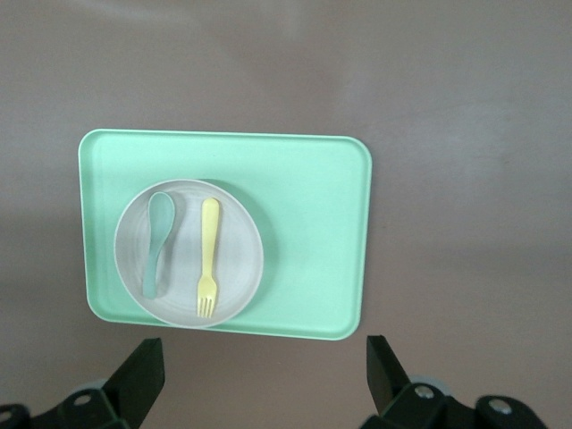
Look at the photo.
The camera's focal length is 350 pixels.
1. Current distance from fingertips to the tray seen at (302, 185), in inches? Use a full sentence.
The distance from the fingertips to the tray seen at (302, 185) is 11.6 inches.
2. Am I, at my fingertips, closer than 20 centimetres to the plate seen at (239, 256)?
Nope
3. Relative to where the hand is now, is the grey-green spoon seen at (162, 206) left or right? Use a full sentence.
To grasp the grey-green spoon seen at (162, 206), the jaws have to slide left.
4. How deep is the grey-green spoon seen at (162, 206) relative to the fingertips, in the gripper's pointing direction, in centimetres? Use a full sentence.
The forward offset of the grey-green spoon seen at (162, 206) from the gripper's fingertips along the gripper's axis is 28.6 centimetres.
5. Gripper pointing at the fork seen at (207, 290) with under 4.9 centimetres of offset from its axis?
Nope
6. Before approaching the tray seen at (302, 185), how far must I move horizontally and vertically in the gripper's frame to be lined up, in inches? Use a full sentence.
To center the tray seen at (302, 185) on the tool axis, the gripper moves 1.2 inches to the right and 2.6 inches up.
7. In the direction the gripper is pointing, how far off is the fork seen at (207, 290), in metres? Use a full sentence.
The along-axis distance from the fingertips to the fork seen at (207, 290) works out to 0.295 metres.
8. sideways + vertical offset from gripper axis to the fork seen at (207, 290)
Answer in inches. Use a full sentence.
The sideways and vertical offset from the gripper's axis to the fork seen at (207, 290) is 3.7 inches to the left and 2.9 inches down.
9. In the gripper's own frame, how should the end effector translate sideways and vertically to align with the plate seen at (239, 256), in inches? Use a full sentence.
To line the gripper up with the plate seen at (239, 256) in its own frame, it should move 2.0 inches to the left and 1.1 inches down.
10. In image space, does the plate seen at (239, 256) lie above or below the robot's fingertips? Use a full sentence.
The plate seen at (239, 256) appears above the robot's fingertips in the frame.
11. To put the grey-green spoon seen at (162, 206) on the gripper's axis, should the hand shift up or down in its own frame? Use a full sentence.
In the gripper's frame, pointing straight at the grey-green spoon seen at (162, 206) requires the gripper to move up.
